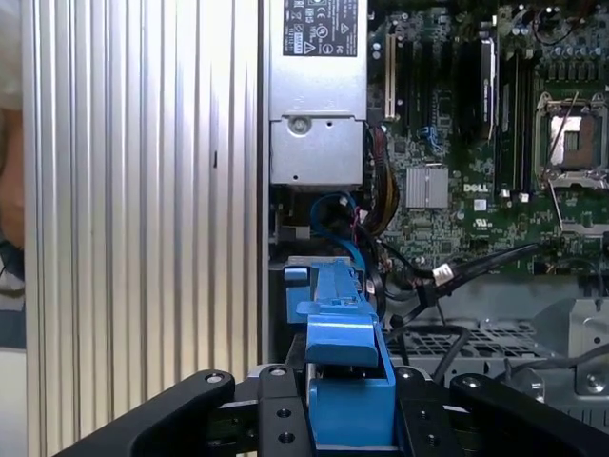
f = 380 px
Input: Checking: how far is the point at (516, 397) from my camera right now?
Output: 10.2 cm
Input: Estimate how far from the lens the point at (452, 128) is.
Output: 39.2 cm
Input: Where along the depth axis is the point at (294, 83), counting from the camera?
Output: 25.0 cm
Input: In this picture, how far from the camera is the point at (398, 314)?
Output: 41.0 cm
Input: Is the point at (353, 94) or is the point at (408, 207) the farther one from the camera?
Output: The point at (408, 207)
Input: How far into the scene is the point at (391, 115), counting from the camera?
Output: 38.1 cm
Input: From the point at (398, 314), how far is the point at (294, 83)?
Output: 27.0 cm
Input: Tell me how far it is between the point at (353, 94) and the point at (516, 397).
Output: 20.4 cm
